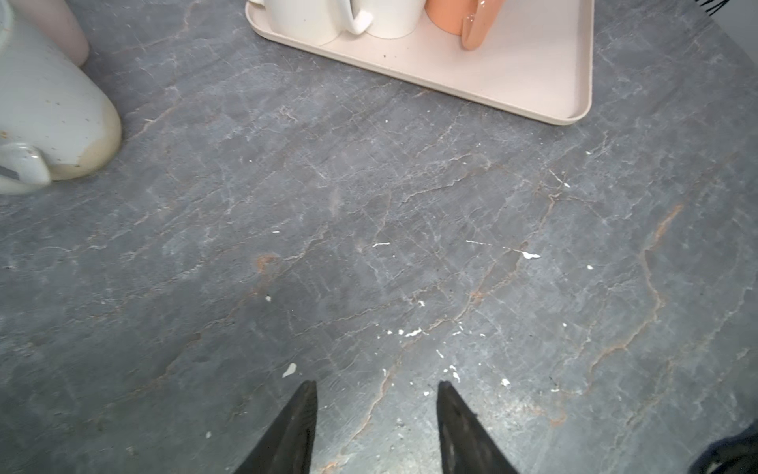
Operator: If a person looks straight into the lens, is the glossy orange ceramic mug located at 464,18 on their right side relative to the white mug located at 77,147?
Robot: no
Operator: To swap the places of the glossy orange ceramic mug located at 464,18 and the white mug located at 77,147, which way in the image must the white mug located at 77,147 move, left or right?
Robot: right
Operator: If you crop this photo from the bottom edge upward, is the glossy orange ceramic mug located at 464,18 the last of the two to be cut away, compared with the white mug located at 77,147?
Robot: yes
